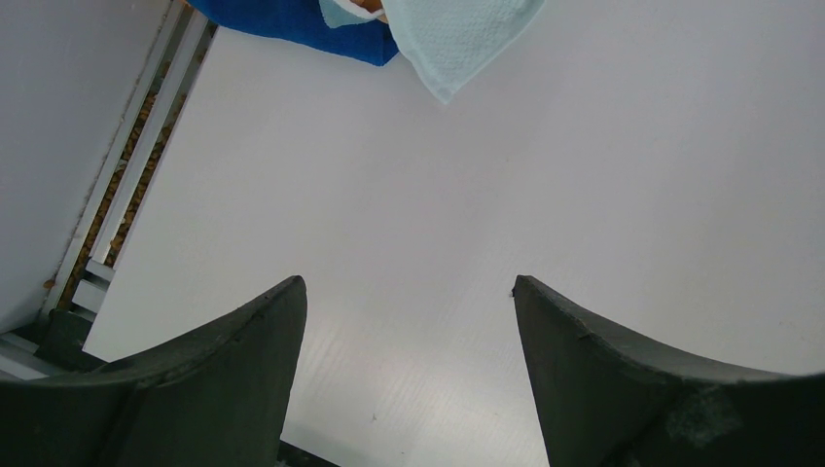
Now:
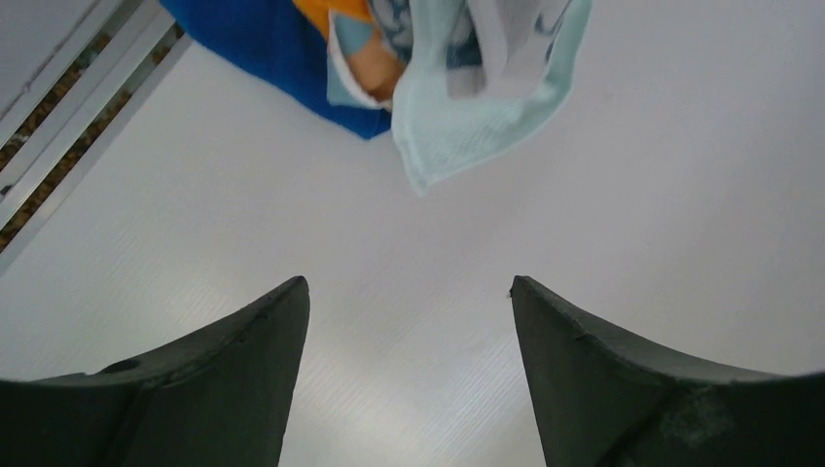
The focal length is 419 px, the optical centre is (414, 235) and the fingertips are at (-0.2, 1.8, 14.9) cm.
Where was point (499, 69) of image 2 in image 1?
out of view
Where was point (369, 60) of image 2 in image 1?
out of view
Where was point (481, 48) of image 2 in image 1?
out of view
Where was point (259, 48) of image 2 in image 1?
[262, 4]
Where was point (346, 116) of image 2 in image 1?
[353, 44]
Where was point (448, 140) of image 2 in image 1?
[457, 43]
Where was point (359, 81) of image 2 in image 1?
out of view
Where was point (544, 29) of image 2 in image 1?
out of view
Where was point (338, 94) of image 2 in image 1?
[332, 13]
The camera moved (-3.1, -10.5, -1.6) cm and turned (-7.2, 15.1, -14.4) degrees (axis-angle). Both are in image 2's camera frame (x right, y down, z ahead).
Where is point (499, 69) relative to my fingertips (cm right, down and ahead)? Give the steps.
Match in image 1: out of view, so can't triangulate
Depth ~ 20.7 cm
Right of the camera = (x - centre x) * depth / focal length = (499 - 414) * 20.7 / 419 = 4.2 cm
Down from the camera = (y - centre y) * depth / focal length = (69 - 235) * 20.7 / 419 = -8.2 cm
From the fingertips = (right, down, depth) - fingertips = (4.2, -8.2, 20.7) - (-0.2, 1.8, 14.9) = (4.4, -10.0, 5.8) cm
Would closing now pinch that exact spot? no
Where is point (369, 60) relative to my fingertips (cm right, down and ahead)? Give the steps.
Match in image 1: out of view, so can't triangulate
Depth ~ 23.5 cm
Right of the camera = (x - centre x) * depth / focal length = (369 - 414) * 23.5 / 419 = -2.5 cm
Down from the camera = (y - centre y) * depth / focal length = (60 - 235) * 23.5 / 419 = -9.8 cm
From the fingertips = (right, down, depth) - fingertips = (-2.5, -9.8, 23.5) - (-0.2, 1.8, 14.9) = (-2.3, -11.6, 8.6) cm
Would closing now pinch that exact spot? no
